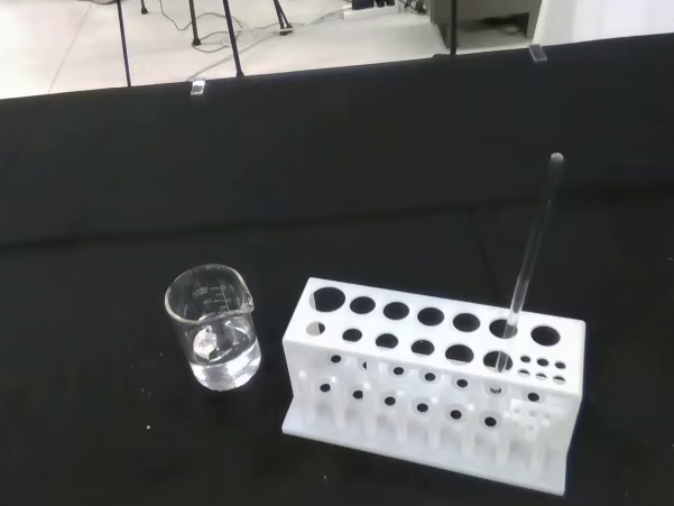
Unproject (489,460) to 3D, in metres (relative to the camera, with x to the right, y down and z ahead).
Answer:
(0.121, 0.165, 0.547)

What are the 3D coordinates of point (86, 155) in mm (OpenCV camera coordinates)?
(-328, -128, 904)

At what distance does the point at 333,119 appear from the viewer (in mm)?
925

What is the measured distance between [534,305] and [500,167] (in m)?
0.220

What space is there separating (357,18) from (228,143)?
202.9 centimetres

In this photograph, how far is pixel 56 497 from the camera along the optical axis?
56.1 cm

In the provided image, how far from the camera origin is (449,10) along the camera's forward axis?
98.09 inches

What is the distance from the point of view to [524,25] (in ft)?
8.378

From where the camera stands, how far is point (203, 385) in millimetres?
627

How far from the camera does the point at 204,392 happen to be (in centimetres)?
62.3

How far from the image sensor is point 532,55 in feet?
3.303

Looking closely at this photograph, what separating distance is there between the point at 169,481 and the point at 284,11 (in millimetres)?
2573

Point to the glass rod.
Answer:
[532,250]

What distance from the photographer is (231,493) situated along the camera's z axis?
55.2 centimetres

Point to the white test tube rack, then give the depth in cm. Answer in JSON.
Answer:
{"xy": [433, 380], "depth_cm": 53.4}

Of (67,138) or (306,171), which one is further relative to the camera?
(67,138)

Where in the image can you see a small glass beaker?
(211, 327)

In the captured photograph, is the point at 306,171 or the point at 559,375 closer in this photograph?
the point at 559,375

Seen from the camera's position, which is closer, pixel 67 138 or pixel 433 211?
pixel 433 211

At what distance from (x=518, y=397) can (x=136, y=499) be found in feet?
1.024
